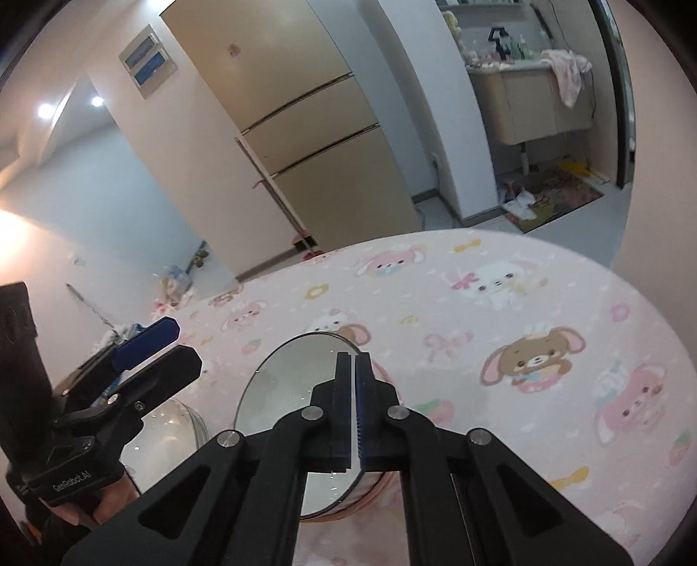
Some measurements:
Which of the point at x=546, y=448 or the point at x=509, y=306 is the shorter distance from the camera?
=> point at x=546, y=448
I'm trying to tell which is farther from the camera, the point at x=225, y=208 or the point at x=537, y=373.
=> point at x=225, y=208
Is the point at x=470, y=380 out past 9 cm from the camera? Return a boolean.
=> True
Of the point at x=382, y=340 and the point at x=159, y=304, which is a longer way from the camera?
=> point at x=159, y=304
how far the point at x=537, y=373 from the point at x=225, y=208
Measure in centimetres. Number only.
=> 188.9
